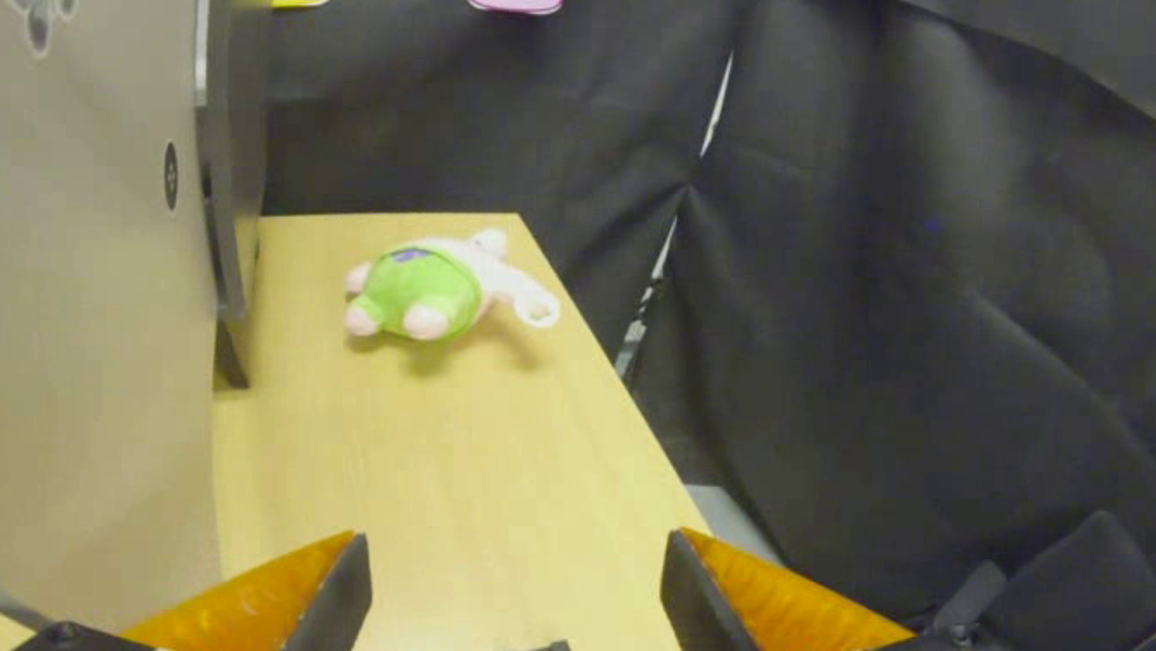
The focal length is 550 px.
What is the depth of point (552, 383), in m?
0.601
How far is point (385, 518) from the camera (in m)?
0.452
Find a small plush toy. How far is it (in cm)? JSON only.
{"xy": [435, 281], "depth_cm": 55.9}
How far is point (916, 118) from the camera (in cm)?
57.2
